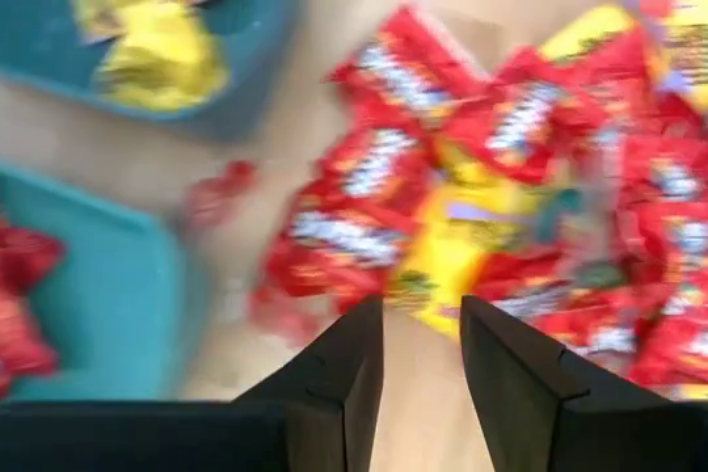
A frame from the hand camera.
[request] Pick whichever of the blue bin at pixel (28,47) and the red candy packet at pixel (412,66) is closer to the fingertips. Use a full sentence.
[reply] Checking the blue bin at pixel (28,47) against the red candy packet at pixel (412,66), the one nearer my gripper is the red candy packet.
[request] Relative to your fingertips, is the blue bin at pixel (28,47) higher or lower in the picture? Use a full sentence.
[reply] In the picture, the blue bin at pixel (28,47) appears higher than the fingertips.
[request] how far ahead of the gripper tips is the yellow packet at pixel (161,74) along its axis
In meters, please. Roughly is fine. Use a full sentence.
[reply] The along-axis distance from the fingertips to the yellow packet at pixel (161,74) works out to 0.14 m.
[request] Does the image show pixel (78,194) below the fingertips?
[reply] No.
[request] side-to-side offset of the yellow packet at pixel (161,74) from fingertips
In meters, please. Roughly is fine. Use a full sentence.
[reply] Taken left-right from the claw, the yellow packet at pixel (161,74) is located 0.13 m left.
